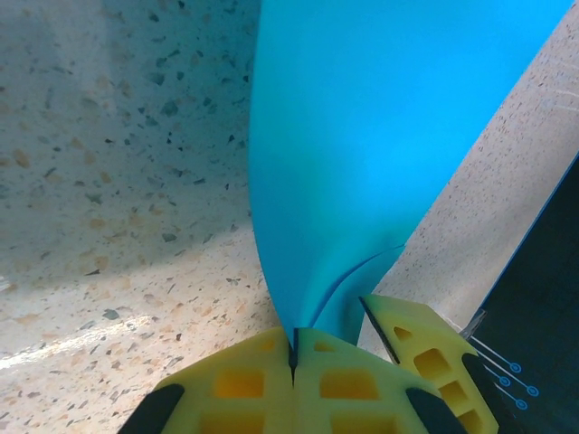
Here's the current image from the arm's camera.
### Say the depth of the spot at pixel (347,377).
approx. 7.0 cm

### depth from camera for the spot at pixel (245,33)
approx. 8.1 cm

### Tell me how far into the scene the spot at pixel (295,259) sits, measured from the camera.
approx. 11.0 cm

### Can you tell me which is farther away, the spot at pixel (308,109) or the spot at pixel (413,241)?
the spot at pixel (413,241)

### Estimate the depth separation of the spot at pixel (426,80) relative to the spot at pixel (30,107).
approx. 5.6 cm

